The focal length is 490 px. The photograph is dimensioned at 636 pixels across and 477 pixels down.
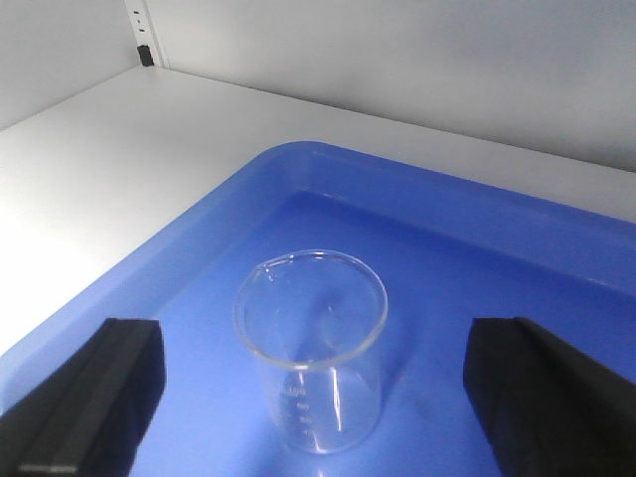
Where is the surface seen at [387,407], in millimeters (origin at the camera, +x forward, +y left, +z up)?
(236, -33, -88)

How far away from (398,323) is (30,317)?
0.224 meters

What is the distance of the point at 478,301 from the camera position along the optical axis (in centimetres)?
27.8

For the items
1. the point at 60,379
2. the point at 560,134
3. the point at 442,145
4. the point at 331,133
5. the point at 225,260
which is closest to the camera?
the point at 60,379

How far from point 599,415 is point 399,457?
6.47 inches

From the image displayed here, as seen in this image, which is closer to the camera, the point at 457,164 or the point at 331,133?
the point at 457,164

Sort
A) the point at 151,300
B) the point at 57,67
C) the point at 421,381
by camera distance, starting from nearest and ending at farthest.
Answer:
the point at 421,381
the point at 151,300
the point at 57,67

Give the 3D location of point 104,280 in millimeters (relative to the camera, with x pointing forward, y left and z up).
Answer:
(272, 117, -32)

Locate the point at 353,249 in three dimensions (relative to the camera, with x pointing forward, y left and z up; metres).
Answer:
(0.318, -0.023, -0.018)

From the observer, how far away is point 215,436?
0.759 ft

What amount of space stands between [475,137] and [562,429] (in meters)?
0.370

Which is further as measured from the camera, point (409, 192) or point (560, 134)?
point (560, 134)

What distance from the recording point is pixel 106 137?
48.2cm

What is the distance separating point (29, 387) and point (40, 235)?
16.8 cm

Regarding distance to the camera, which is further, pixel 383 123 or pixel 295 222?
pixel 383 123

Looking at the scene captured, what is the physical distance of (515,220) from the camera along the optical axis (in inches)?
11.45

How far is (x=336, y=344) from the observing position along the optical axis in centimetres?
26.1

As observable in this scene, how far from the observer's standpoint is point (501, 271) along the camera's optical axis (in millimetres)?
292

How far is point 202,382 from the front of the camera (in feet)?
0.836

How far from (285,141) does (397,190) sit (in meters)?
0.148

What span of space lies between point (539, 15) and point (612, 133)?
0.099m

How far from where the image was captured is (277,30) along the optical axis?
463 millimetres

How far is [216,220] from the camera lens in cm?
31.3
